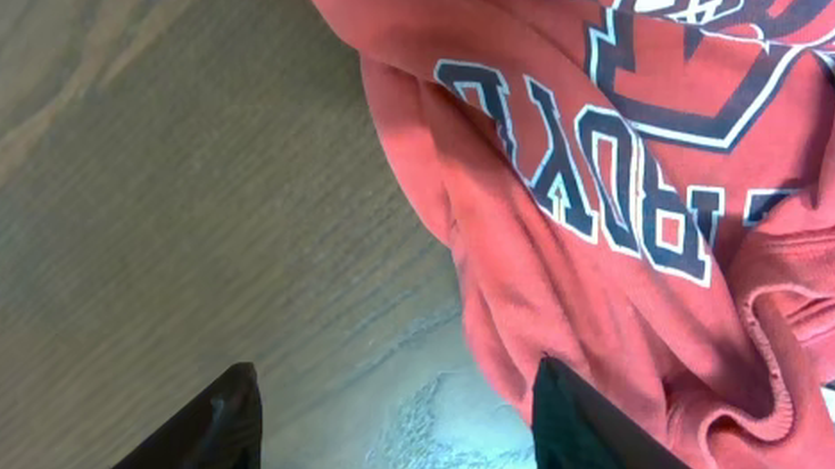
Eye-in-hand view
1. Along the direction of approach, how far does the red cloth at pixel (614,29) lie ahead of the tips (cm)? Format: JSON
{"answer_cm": 11.1}
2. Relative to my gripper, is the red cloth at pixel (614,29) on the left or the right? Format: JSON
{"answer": "right"}
